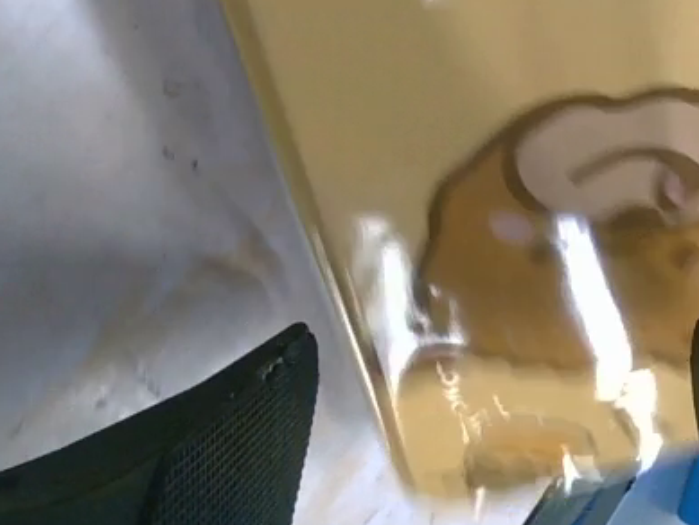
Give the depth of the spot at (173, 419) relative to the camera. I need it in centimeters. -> 10.2 centimeters.
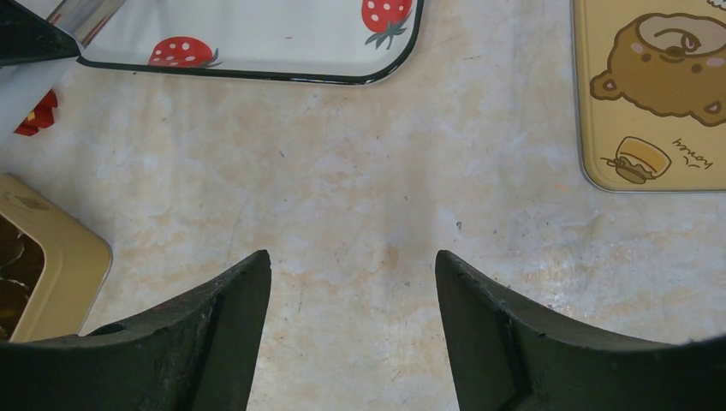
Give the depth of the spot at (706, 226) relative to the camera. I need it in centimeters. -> 23.6 centimeters.
